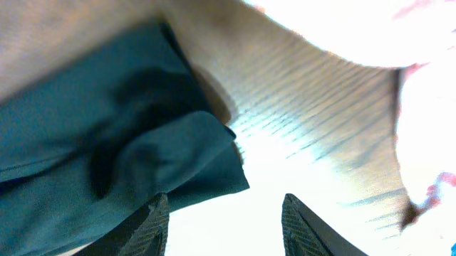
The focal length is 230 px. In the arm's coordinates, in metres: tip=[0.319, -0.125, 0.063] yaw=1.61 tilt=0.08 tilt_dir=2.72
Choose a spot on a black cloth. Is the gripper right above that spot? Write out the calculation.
Black cloth: pixel (115, 139)
Where the gripper would land: (223, 142)
Error right in the image ≈ -0.077 m
Error up in the image ≈ -0.001 m
Image right, in the arm's axes = (cos(yaw), sin(yaw)) = (cos(1.61), sin(1.61)) = (-0.039, 0.999)
Image up, in the arm's axes = (-sin(yaw), cos(yaw)) = (-0.999, -0.039)
Move = error right × image right + error up × image up = -0.077 × (-0.039, 0.999) + (-0.001) × (-0.999, -0.039) = (0.004, -0.077) m
Target = tip + move = (0.319, -0.125) + (0.004, -0.077) = (0.323, -0.202) m
Distance to move = √(0.004² + (-0.077)²) = 0.077 m
Lined up (within 0.02 m)? 0.077 ≥ 0.02, so no
